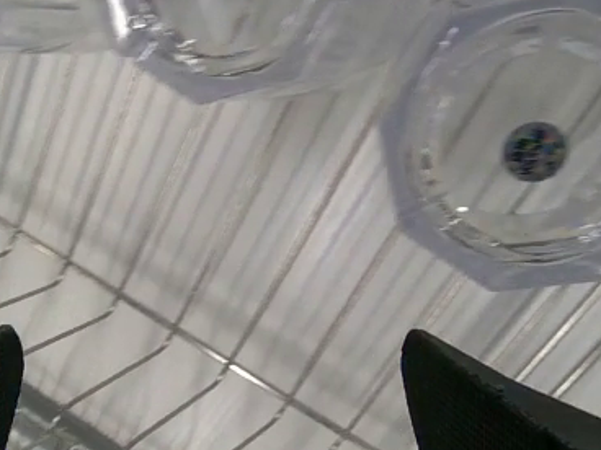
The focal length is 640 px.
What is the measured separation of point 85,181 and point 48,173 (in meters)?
0.021

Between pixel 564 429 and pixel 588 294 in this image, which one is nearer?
pixel 564 429

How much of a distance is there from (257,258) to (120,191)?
7.2 cm

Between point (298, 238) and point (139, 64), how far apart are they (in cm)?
14.0

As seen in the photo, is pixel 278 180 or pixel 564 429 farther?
pixel 278 180

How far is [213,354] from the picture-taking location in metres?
0.311

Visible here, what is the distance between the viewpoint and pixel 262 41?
154mm

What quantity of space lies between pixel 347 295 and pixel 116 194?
0.383 ft

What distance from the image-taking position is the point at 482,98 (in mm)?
250

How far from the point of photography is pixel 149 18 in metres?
0.154

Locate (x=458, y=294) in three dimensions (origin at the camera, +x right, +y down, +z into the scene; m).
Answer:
(0.065, 0.029, 0.275)

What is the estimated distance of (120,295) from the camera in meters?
0.313

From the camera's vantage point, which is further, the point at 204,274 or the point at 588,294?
the point at 204,274

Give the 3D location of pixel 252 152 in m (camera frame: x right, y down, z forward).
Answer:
(-0.021, -0.031, 0.276)

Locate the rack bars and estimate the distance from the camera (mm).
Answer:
(234, 364), 311 mm

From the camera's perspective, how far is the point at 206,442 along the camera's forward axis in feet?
1.084

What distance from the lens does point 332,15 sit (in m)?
0.151

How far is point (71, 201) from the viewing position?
303 mm
